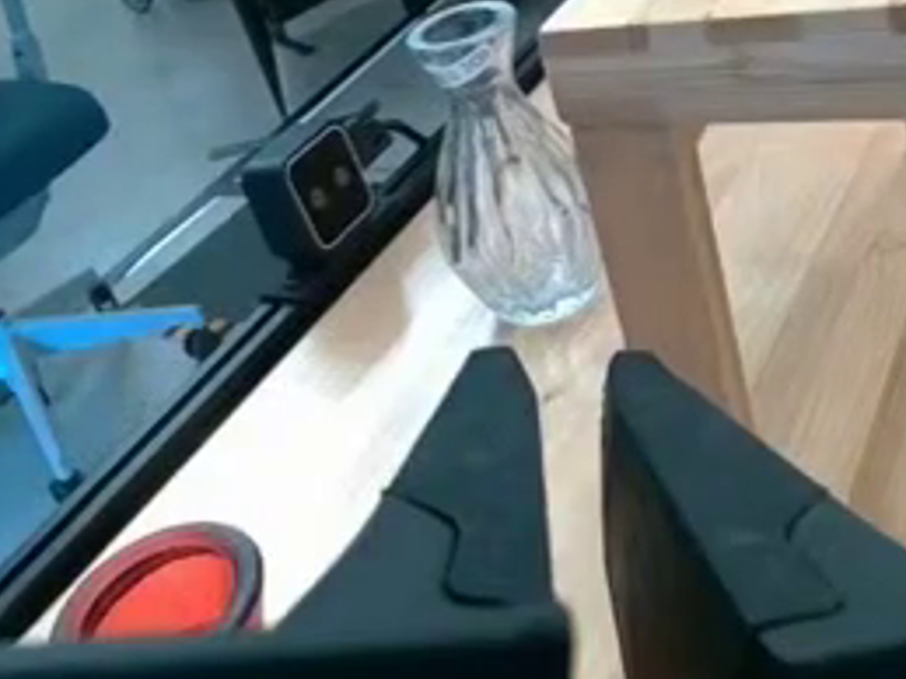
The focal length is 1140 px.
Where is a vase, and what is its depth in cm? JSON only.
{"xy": [512, 197], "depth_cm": 39.9}
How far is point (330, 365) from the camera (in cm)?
44.9
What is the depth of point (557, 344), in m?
0.412
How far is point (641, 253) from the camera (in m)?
0.220
